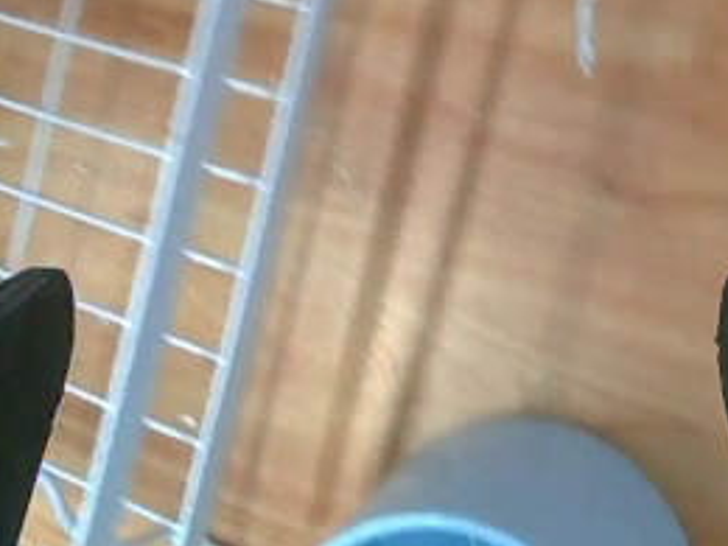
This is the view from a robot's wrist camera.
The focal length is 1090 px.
Input: What's the camera's distance to the point at (365, 133)? No need to be exact.
Output: 35 cm
Input: I want to know how far the point at (642, 222) is from the camera. No need to be exact.
Output: 32 cm
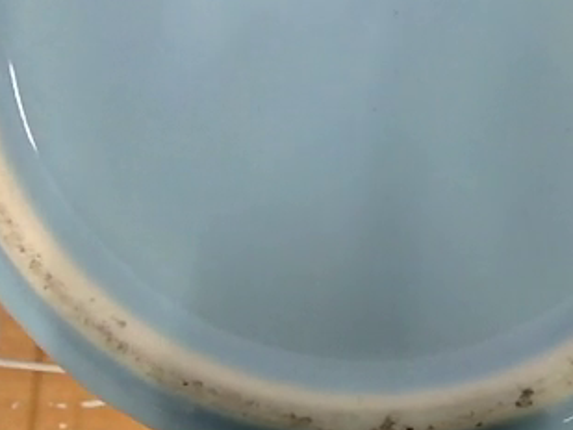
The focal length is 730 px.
Input: What's the camera's distance to the light blue mug @ (369, 125)? No need to be exact.
Output: 8 cm
Input: I want to know how far the point at (245, 126) is from the camera. No need to be exact.
Output: 8 cm
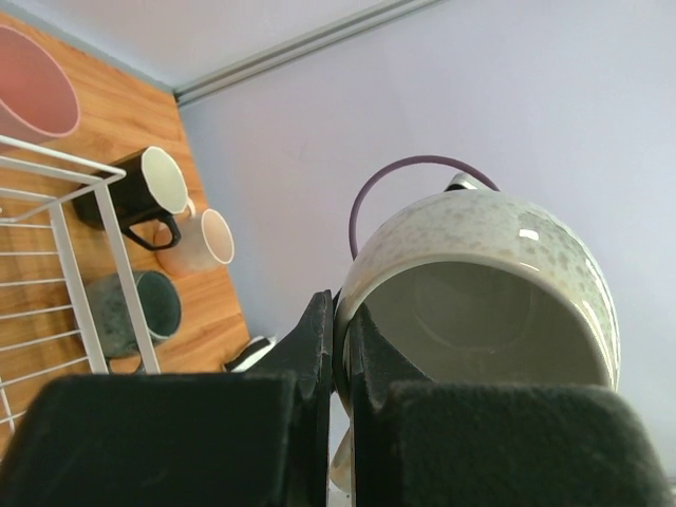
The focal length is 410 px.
Input: What's the camera's distance to the grey-green mug @ (160, 300)? No need to be exact.
Output: 47 cm
Input: I want to know how far the black mug @ (143, 190) is from the camera. No need to be exact.
Output: 46 cm
